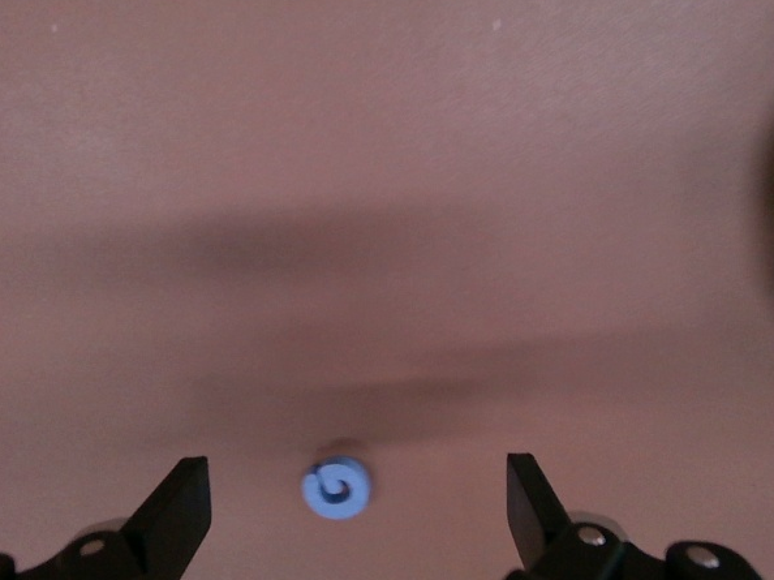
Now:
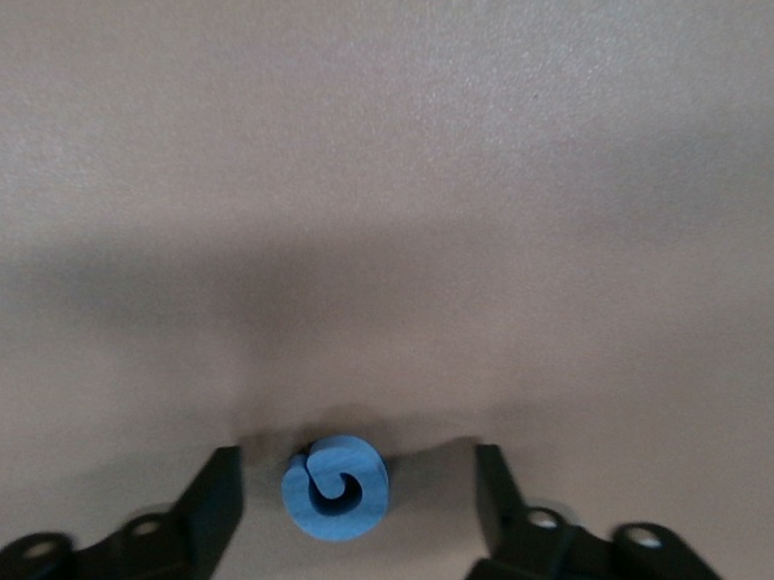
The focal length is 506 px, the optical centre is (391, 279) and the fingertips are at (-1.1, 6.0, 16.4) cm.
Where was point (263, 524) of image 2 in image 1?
[289, 504]
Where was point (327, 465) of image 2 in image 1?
[330, 474]
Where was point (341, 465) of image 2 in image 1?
[339, 474]
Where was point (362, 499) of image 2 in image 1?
[352, 496]
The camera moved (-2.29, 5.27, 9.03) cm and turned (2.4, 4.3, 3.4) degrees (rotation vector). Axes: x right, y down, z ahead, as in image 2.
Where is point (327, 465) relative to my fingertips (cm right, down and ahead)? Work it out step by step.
Match in image 1: (330, 474)
Lens distortion: small
Without the rotation = (330, 474) rotated by (-2.4, -4.3, -3.4) degrees = (302, 506)
Disparity in y = 506 - 465 = 41 px
Pixels from centre = 506 - 279 = 227 px
Depth = (focal length × move down - pixels from centre × move ahead) / disparity = (506 × 5.27 - 227 × 9.03) / 41 = (2666.62 - 2049.81) / 41 = 616.81 / 41 = 15.0 cm
Right of the camera = (x - centre x) × depth / focal length = (327 - 391) × 15.0 / 506 = -1.9 cm
Down from the camera = (y - centre y) × depth / focal length = (465 - 279) × 15.0 / 506 = 5.5 cm
Offset = (right, down, depth) - fingertips = (-1.9, 5.5, 15.0) - (-1.1, 6.0, 16.4) = (-0.8, -0.5, -1.4) cm
If I closed now, would that point be between the fingertips? yes
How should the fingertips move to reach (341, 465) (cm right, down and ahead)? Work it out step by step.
Match in image 1: (339, 474)
Lens distortion: small
Without the rotation = (339, 474) rotated by (-2.4, -4.3, -3.4) degrees = (312, 505)
Disparity in y = 505 - 465 = 40 px
Pixels from centre = 505 - 279 = 226 px
Depth = (focal length × move down - pixels from centre × move ahead) / disparity = (506 × 5.27 - 226 × 9.03) / 40 = (2666.62 - 2040.78) / 40 = 625.84 / 40 = 15.6 cm
Right of the camera = (x - centre x) × depth / focal length = (341 - 391) × 15.6 / 506 = -1.5 cm
Down from the camera = (y - centre y) × depth / focal length = (465 - 279) × 15.6 / 506 = 5.7 cm
Offset = (right, down, depth) - fingertips = (-1.5, 5.7, 15.6) - (-1.1, 6.0, 16.4) = (-0.4, -0.3, -0.8) cm
If I closed now, would that point be between the fingertips? yes
